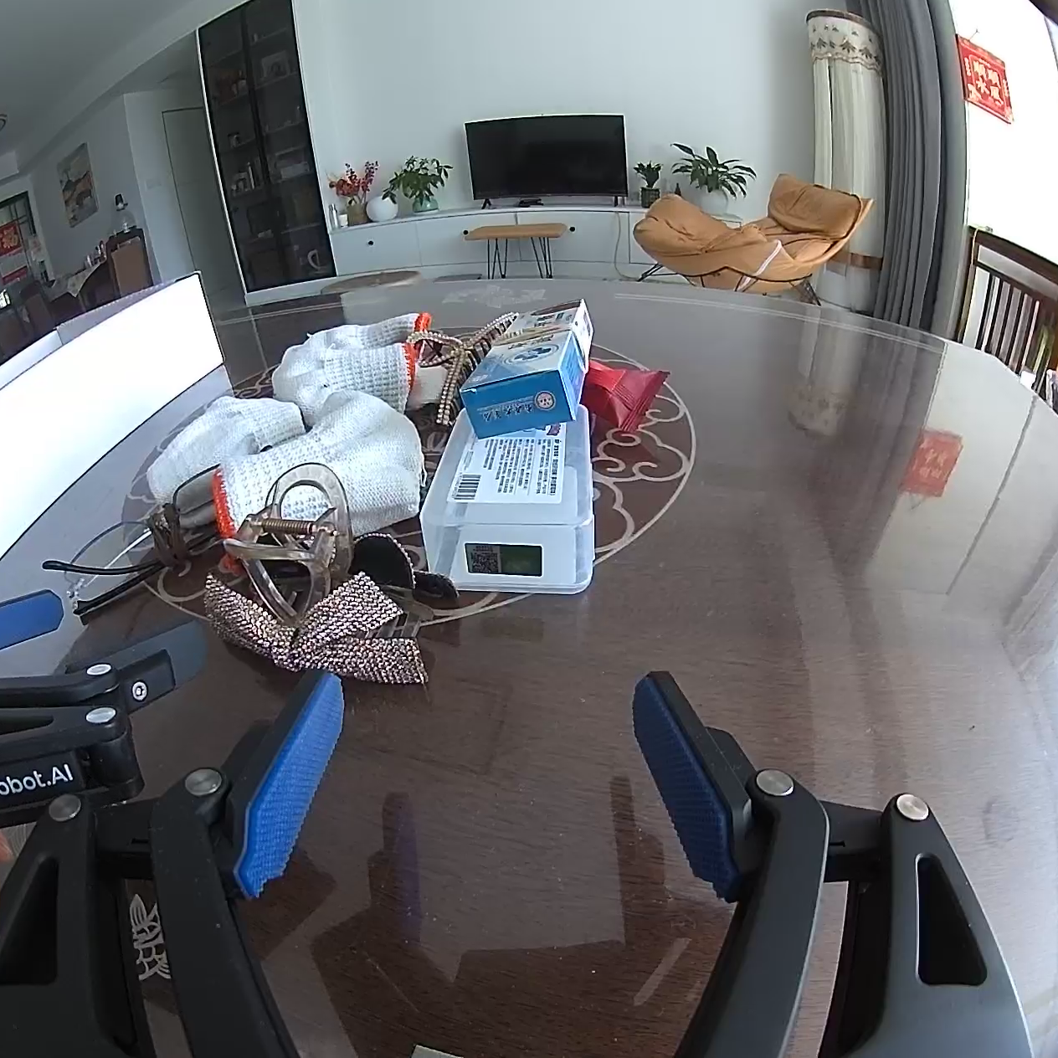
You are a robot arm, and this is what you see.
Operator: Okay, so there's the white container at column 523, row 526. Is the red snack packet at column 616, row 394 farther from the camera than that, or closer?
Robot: farther
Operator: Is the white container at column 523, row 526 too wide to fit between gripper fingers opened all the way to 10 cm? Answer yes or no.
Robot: no
